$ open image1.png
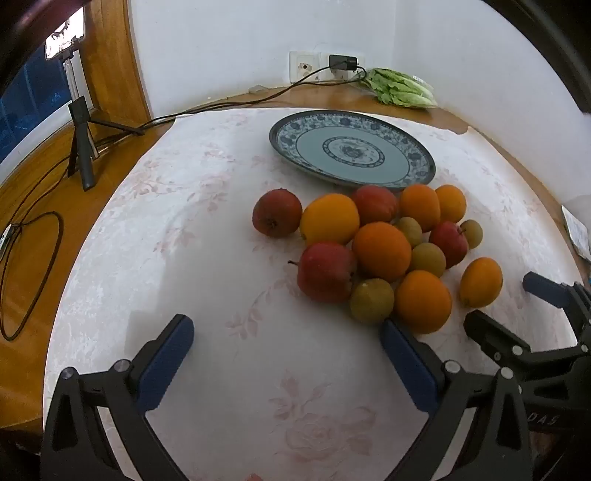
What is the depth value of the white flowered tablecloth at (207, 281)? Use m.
0.129 m

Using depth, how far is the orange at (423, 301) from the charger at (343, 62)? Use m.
0.571 m

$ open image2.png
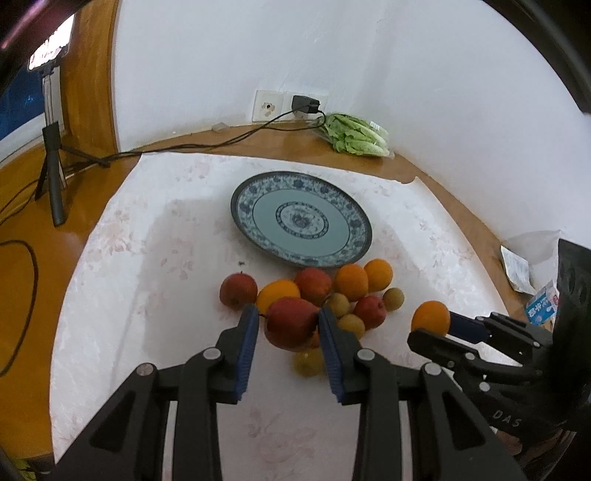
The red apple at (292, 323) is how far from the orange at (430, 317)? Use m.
0.101 m

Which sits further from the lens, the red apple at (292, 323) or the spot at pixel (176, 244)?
The spot at pixel (176, 244)

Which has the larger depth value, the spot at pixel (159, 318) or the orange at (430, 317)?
The spot at pixel (159, 318)

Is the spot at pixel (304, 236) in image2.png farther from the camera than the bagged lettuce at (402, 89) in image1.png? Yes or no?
No

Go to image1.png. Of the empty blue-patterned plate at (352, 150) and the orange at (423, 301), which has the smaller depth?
The orange

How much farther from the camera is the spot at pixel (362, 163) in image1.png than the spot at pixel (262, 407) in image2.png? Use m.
0.063 m

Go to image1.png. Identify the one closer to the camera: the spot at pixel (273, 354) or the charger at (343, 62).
The spot at pixel (273, 354)

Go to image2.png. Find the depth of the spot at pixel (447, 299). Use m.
0.249 m

